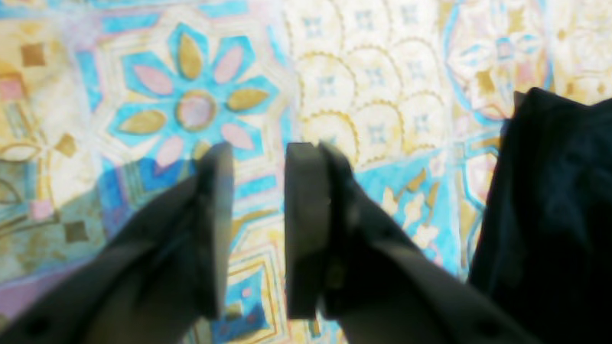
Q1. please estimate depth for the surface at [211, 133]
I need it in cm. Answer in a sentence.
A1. The camera is separated from the surface at [211, 133] by 17.5 centimeters.

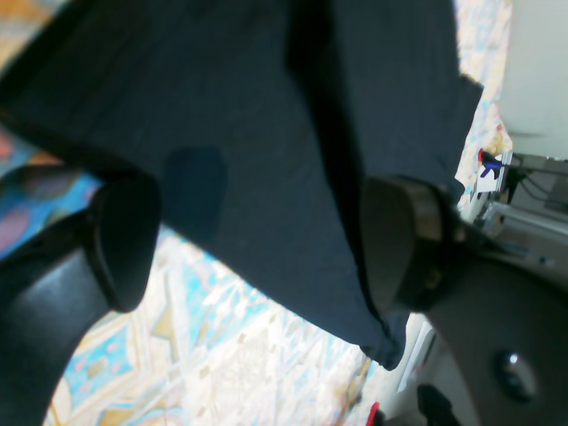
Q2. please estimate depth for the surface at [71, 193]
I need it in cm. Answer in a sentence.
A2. The camera is separated from the surface at [71, 193] by 11.2 centimeters.

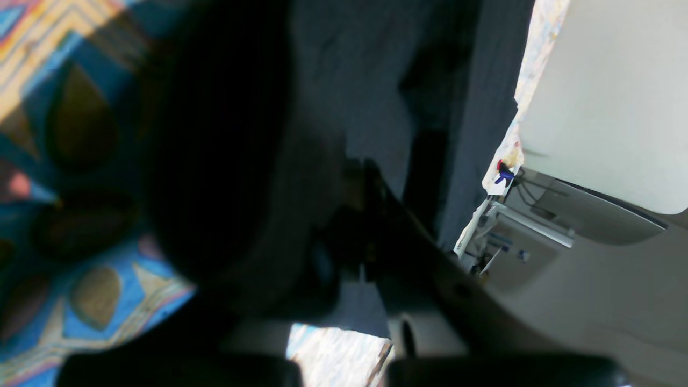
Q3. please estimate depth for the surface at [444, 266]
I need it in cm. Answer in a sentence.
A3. The camera is separated from the surface at [444, 266] by 7.2 centimeters.

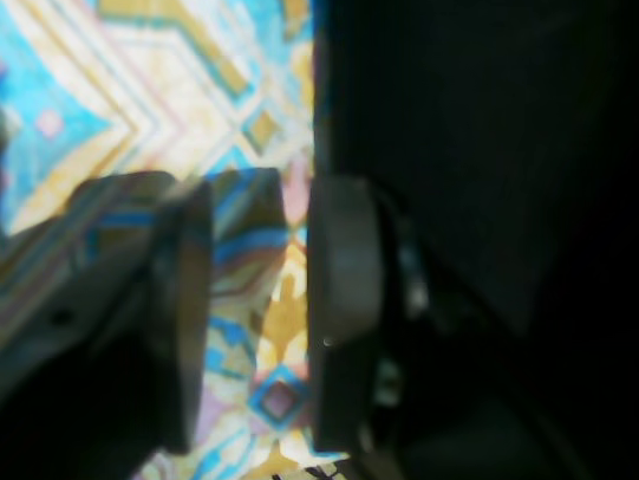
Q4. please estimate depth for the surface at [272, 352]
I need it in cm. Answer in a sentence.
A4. The camera is separated from the surface at [272, 352] by 15.0 centimeters.

